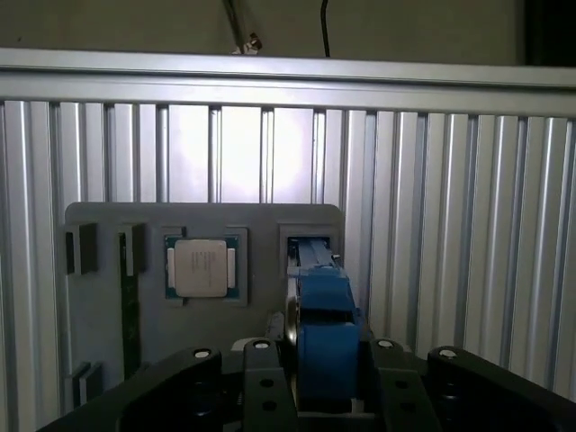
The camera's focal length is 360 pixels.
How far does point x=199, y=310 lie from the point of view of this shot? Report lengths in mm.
270mm.
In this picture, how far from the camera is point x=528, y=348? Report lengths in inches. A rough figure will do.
11in.
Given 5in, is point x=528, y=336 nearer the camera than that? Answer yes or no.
No.
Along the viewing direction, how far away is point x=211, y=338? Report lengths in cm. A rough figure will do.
27cm.
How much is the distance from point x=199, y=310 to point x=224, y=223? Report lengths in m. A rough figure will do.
0.07m.
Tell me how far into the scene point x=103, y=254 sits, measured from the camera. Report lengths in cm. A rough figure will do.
26cm.
